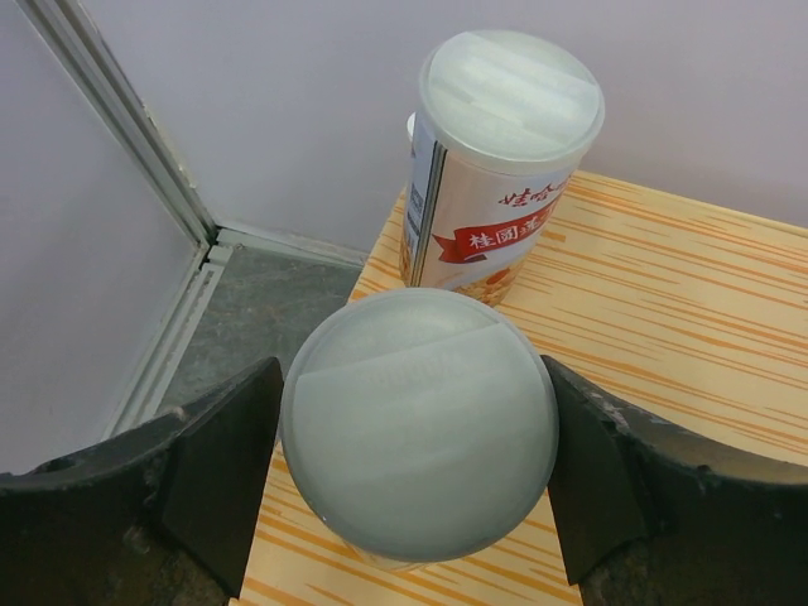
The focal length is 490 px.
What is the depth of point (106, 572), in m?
0.067
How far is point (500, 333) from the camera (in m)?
0.128
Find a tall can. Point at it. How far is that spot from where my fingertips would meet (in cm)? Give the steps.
Where the fingertips would meet: pixel (404, 366), depth ≈ 14.9 cm
Tall can: pixel (509, 116), depth ≈ 17.3 cm
Ahead = object depth - fingertip depth = 17.3 - 14.9 = 2.4 cm
Right of the fingertips ≈ 3.7 cm
Down from the fingertips ≈ -8.4 cm
Distance = sqrt(ahead^2 + right^2 + down^2) = sqrt(2.4^2 + 3.7^2 + (-8.4)^2) = 9.5 cm
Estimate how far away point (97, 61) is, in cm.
45.9
